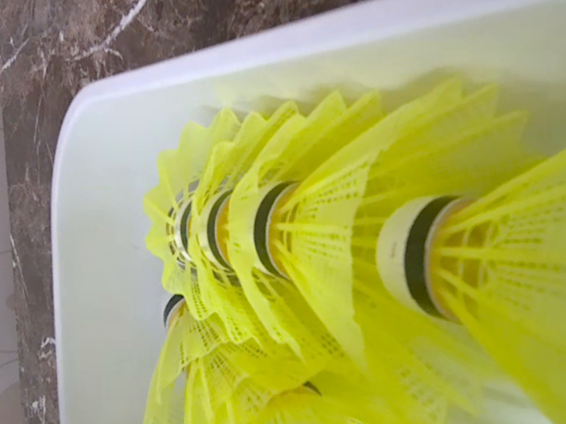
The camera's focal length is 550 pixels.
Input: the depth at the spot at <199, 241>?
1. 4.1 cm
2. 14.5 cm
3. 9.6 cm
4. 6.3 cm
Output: 2. 14.5 cm
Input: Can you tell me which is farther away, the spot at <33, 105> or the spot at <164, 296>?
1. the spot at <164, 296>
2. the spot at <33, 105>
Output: 2. the spot at <33, 105>
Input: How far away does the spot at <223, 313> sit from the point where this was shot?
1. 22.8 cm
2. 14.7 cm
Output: 2. 14.7 cm
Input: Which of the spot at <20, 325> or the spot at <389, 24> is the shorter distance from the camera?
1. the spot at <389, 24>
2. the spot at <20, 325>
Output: 1. the spot at <389, 24>
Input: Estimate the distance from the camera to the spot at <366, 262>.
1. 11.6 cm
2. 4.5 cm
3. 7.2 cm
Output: 1. 11.6 cm
